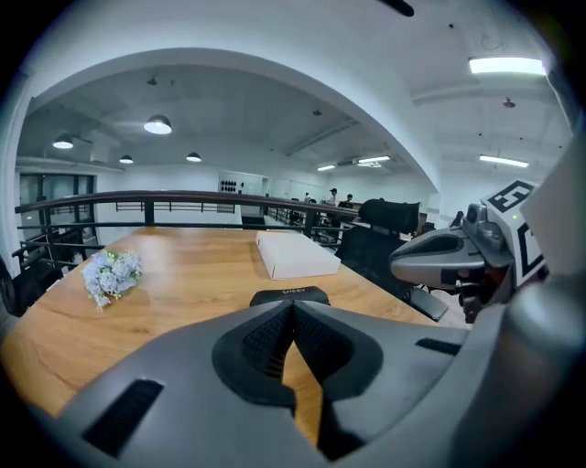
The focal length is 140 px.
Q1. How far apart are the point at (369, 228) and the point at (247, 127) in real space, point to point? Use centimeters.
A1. around 468.2 cm

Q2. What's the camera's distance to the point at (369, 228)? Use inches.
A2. around 29.6 in

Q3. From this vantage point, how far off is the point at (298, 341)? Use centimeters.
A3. around 9.3 cm

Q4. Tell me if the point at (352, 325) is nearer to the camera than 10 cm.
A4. yes

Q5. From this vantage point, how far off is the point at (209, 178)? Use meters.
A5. around 4.658 m

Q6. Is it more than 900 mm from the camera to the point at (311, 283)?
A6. no

